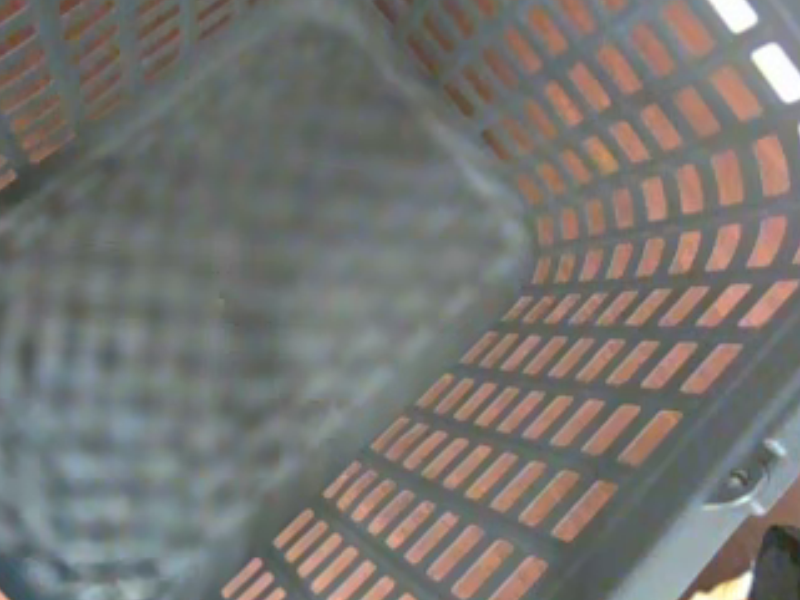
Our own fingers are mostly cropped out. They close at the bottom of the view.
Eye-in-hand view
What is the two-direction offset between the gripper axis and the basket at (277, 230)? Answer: 49 mm left; 103 mm down.
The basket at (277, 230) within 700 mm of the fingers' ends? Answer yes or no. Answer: Yes.
